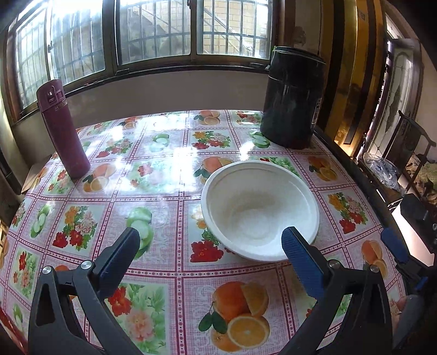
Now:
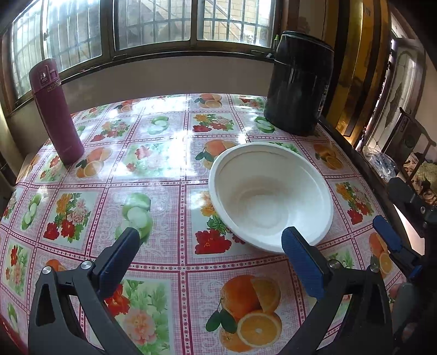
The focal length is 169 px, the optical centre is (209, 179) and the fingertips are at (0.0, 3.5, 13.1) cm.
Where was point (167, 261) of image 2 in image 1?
[165, 268]
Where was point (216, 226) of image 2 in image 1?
[210, 238]
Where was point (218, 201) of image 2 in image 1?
[209, 215]
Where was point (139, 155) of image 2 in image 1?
[142, 172]
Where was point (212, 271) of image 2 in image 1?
[205, 277]
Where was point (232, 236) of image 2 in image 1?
[224, 247]
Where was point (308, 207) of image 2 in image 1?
[296, 219]
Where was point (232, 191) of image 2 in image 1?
[225, 206]
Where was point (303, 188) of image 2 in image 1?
[292, 201]
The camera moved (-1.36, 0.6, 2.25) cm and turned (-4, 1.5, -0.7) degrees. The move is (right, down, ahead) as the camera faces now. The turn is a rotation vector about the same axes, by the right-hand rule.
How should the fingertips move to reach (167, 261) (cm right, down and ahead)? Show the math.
In image 1: (165, 268)
Lens distortion: too large to triangulate
Depth by eye ≈ 16.2 cm
Right of the camera ≈ -4.6 cm
Down from the camera ≈ 8.8 cm
Offset = (right, down, depth) − fingertips = (-4.6, 8.8, 16.2) − (0.0, 3.5, 13.1) = (-4.6, 5.3, 3.1) cm
Between the fingers? no
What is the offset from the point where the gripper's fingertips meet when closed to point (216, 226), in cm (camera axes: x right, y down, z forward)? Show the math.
In image 1: (210, 238)
Lens distortion: small
Without the rotation = (210, 238) rotated by (4, -1.5, 0.7) degrees = (205, 225)
Shift in x = 205 − 216 = -11 px
Pixels from centre = 205 − 209 = -4 px
Depth = (focal length × move right − pixels from centre × move ahead) / shift = (169 × (-1.36) − (-4) × 2.25) / (-11) = (-229.84 − (-9)) / (-11) = -220.84 / (-11) = 20.1 cm
Right of the camera ≈ 0.8 cm
Down from the camera ≈ 5.8 cm
Offset = (right, down, depth) − fingertips = (0.8, 5.8, 20.1) − (0.0, 3.5, 13.1) = (0.8, 2.3, 7.0) cm
Between the fingers? no
